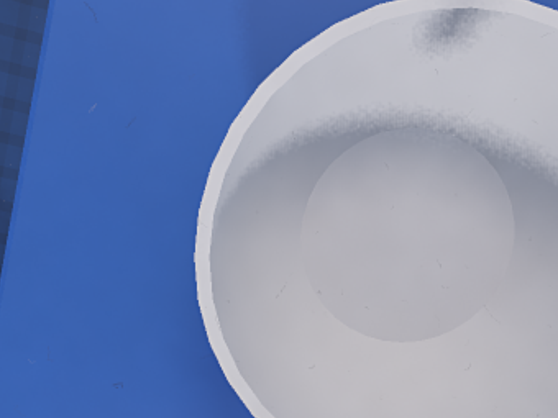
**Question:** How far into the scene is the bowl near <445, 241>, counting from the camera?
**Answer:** ~17cm

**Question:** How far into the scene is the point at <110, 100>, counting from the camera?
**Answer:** ~17cm

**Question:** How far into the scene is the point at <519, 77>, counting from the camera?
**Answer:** ~15cm

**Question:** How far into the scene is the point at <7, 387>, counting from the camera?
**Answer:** ~17cm

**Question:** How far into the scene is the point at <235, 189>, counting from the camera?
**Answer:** ~14cm

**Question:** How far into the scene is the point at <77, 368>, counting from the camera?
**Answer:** ~17cm

